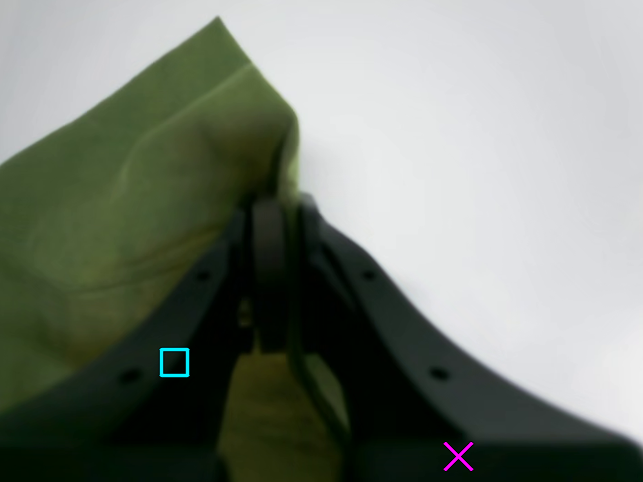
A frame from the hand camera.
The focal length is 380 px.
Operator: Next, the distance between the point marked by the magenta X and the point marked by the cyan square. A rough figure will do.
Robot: 4 cm
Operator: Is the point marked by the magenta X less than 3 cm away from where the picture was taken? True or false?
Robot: false
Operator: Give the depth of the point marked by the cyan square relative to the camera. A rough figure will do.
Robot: 6 cm
